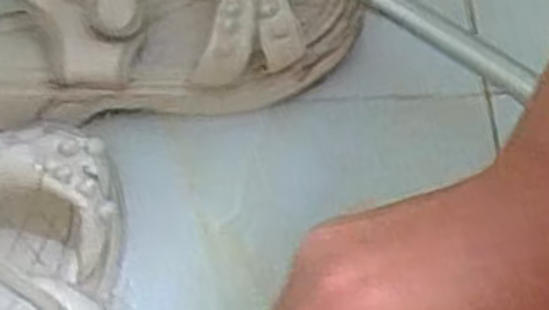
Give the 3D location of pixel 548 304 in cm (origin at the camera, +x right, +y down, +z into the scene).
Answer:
(6.5, 3.6, 23.9)

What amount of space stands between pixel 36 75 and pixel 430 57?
0.19m

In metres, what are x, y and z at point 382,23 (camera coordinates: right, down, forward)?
(0.052, -0.063, 0.475)

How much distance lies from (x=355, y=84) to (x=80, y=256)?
0.16 meters

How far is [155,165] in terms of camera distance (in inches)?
17.98

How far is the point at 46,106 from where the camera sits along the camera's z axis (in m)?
0.47

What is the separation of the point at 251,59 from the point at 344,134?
5.8 centimetres

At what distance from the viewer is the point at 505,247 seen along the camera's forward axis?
0.24m

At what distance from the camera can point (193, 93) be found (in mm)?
474

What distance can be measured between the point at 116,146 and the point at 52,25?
6.7 centimetres

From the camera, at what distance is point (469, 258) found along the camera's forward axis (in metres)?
0.24

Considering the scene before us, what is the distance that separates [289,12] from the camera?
0.46 meters

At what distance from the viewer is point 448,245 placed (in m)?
0.24

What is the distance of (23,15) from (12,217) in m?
0.12

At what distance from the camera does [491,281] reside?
238 millimetres

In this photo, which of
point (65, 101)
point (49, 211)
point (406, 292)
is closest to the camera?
point (406, 292)

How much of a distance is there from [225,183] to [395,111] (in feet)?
0.29

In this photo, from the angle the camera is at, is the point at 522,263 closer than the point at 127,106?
Yes

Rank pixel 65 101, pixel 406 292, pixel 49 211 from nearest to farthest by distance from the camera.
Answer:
pixel 406 292 → pixel 49 211 → pixel 65 101

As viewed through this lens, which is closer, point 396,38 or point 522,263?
point 522,263

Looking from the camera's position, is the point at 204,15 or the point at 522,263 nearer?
the point at 522,263

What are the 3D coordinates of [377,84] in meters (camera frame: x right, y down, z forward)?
(0.050, -0.034, 0.480)

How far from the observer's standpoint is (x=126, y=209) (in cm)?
43.5
